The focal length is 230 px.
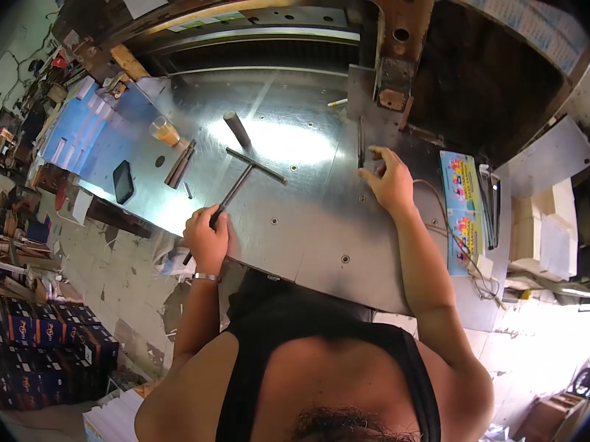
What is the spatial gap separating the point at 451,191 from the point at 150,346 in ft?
5.93

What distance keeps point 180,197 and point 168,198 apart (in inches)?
1.67

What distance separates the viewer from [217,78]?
64.1 centimetres

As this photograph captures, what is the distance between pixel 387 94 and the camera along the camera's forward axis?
340 mm

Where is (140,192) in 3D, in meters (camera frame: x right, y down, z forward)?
(-0.471, -0.087, 0.578)

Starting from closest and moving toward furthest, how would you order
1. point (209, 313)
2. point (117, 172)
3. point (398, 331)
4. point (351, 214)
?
point (398, 331) → point (209, 313) → point (351, 214) → point (117, 172)

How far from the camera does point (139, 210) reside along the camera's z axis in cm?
55.8

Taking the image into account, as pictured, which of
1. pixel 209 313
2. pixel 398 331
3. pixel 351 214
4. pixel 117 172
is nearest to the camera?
pixel 398 331

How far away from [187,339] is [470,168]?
2.464ft

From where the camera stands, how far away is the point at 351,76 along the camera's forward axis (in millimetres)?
396

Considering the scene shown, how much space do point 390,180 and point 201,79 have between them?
714mm

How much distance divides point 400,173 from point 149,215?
2.073ft

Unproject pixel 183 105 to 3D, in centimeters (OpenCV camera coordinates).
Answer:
(-38.0, -40.0, 64.3)

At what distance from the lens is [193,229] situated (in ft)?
1.51

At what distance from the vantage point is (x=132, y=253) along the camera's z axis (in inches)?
52.83

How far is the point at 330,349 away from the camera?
0.20 metres

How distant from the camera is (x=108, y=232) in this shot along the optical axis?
139.1cm

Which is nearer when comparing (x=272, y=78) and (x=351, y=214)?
(x=351, y=214)

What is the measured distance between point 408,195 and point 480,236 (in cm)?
23.1

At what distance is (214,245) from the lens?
0.45 meters

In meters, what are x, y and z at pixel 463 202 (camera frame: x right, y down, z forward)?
(0.398, -0.043, 0.429)

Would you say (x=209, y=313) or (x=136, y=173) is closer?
(x=209, y=313)

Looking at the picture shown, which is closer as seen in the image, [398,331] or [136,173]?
[398,331]
